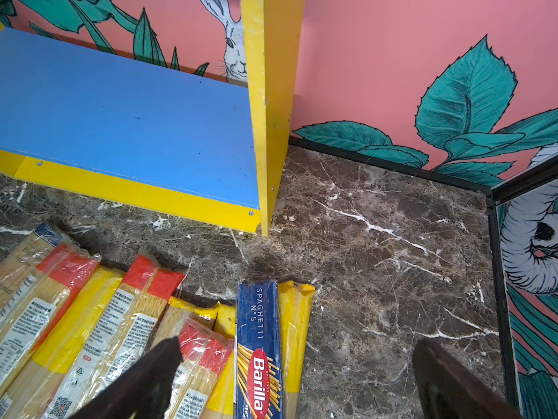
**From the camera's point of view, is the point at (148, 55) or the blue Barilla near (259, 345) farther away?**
the point at (148, 55)

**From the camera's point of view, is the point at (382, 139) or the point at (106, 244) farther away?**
the point at (382, 139)

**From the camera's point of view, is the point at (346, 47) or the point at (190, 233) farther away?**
the point at (190, 233)

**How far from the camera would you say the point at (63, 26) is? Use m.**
0.487 m

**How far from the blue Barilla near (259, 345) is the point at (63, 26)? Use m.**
0.655 m

